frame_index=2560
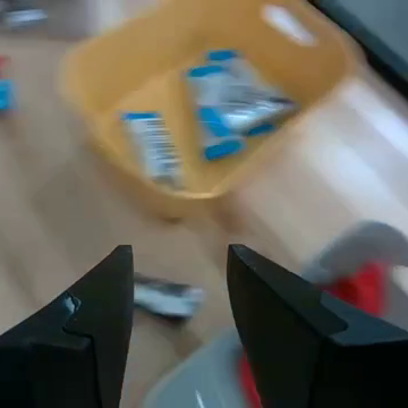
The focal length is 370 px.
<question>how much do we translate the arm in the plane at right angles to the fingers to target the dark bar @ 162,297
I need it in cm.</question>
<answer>0.5 centimeters left and 9.8 centimeters down.</answer>
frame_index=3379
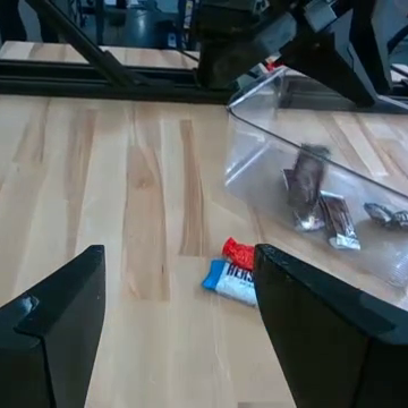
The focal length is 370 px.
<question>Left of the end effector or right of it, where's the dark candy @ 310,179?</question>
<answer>Right.</answer>
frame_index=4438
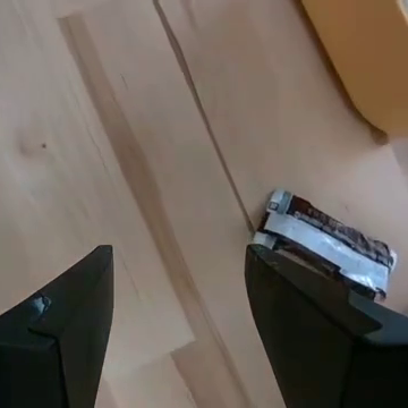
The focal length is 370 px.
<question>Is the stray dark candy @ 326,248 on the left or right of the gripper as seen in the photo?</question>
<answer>Right.</answer>
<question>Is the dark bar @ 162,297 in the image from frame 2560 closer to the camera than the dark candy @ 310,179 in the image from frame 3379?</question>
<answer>Yes.</answer>
